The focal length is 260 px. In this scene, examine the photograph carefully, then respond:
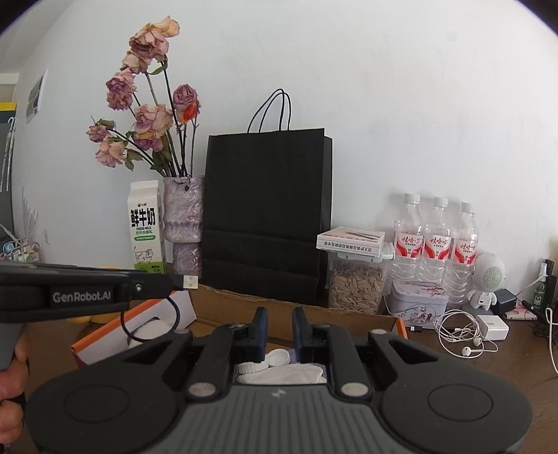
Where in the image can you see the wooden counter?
(506,367)

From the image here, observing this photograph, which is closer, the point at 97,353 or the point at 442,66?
the point at 97,353

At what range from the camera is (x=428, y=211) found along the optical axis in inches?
17.99

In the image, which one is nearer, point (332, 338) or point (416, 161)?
point (332, 338)

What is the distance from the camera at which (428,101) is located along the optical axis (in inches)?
16.35

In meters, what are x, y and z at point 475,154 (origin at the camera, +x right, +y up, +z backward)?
(0.416, 0.209, -0.408)

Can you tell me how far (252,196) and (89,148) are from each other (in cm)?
83.7

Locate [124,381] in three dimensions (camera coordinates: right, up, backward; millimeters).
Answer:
(-40, -33, -52)

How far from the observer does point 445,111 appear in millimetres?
408

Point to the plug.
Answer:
(190, 281)

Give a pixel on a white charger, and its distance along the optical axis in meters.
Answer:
(494, 326), 0.332 meters

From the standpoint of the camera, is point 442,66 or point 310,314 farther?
point 442,66

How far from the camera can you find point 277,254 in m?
0.489

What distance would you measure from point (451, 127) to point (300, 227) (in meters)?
0.395

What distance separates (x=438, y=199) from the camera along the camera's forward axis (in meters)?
0.438

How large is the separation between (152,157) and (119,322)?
0.415m

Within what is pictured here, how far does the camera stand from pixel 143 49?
0.935 ft

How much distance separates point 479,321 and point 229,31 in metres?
0.900

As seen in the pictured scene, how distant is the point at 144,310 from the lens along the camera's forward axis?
12.16 inches

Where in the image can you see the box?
(314,314)

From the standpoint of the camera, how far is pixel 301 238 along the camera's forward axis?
0.463 meters
